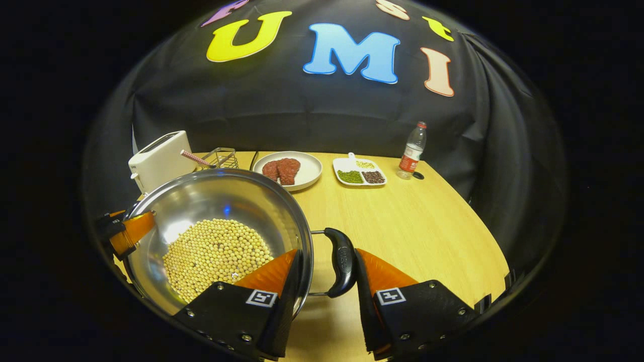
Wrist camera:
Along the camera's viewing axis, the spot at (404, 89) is 46.1 cm out.
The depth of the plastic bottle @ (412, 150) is 45.0 cm.
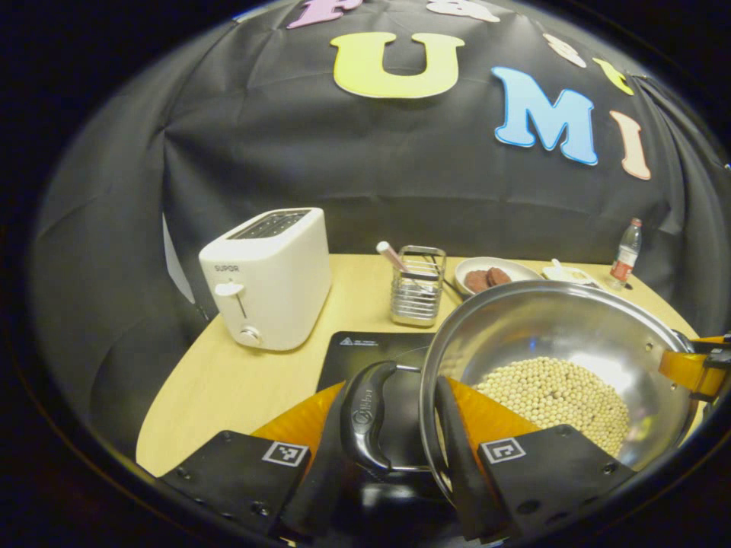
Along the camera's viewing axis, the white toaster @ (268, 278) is 27.9 cm out.
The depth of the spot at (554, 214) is 50.5 cm.
